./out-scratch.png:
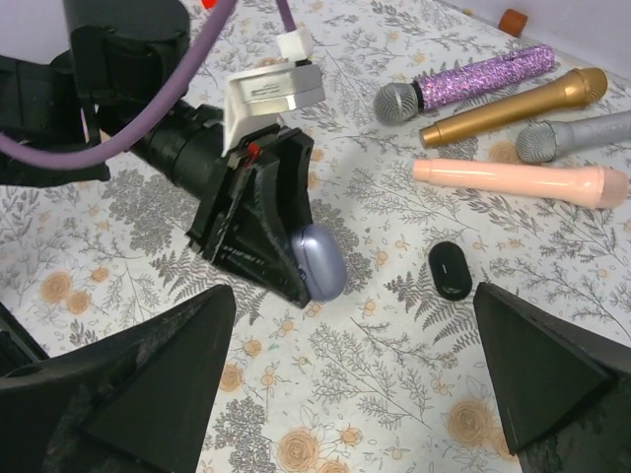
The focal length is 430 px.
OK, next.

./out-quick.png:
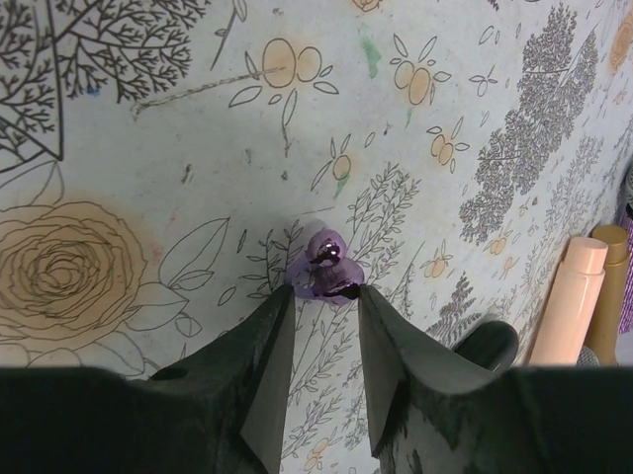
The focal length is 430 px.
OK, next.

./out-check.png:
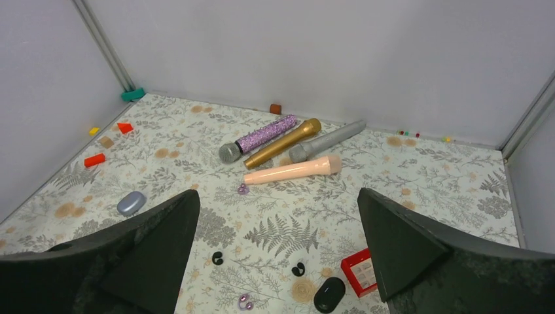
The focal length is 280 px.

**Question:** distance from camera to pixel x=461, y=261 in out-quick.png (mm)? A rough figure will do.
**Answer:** About 225 millimeters

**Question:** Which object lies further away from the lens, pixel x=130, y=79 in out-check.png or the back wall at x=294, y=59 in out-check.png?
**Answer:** Pixel x=130, y=79 in out-check.png

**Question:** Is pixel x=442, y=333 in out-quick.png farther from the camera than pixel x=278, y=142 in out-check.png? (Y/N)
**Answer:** N

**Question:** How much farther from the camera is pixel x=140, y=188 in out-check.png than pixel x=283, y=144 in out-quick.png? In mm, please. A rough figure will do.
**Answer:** 589 millimeters

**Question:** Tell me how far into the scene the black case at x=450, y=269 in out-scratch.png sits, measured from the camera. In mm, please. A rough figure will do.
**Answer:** About 442 millimeters

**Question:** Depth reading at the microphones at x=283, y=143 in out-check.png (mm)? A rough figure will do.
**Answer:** About 740 millimeters

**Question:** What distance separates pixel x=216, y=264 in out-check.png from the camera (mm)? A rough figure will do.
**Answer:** About 565 millimeters

